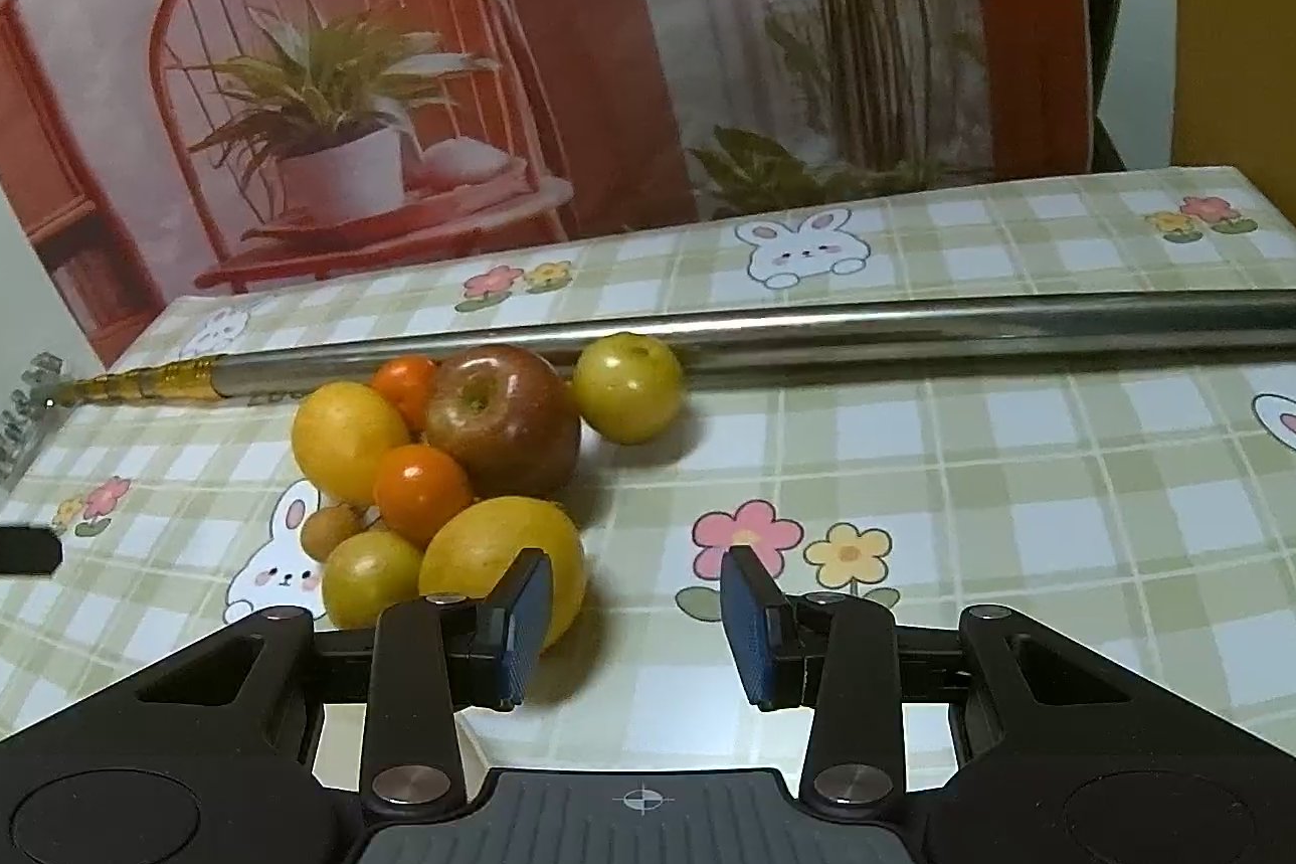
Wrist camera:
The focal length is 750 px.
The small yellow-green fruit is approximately 48 mm in width.
